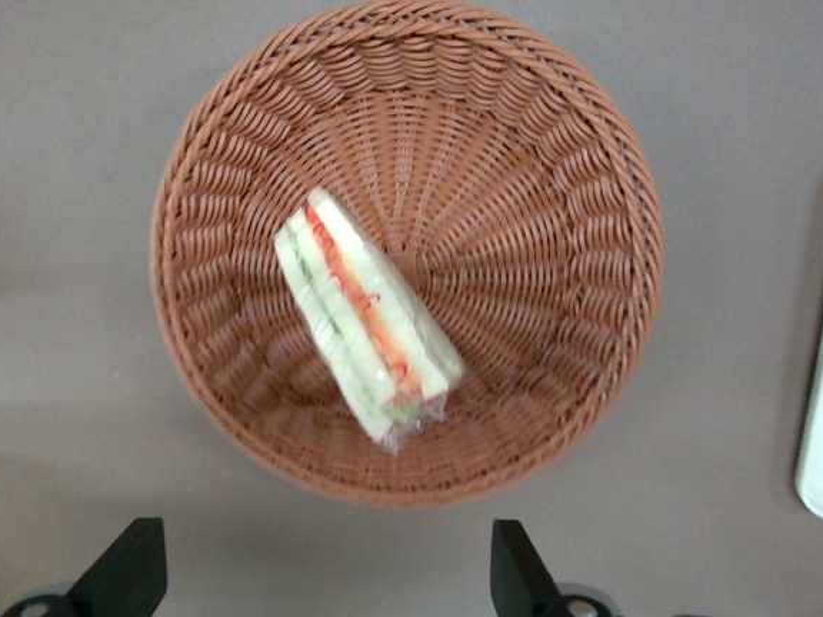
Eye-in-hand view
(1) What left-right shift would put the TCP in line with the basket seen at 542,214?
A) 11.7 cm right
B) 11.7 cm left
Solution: A
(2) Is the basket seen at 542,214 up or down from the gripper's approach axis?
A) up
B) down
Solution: A
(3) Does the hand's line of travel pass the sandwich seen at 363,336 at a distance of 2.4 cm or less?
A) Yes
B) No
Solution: B
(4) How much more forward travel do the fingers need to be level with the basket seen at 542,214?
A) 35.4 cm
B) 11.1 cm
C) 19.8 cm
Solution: C
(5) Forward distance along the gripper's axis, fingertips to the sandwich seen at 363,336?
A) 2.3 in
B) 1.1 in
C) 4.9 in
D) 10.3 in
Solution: C
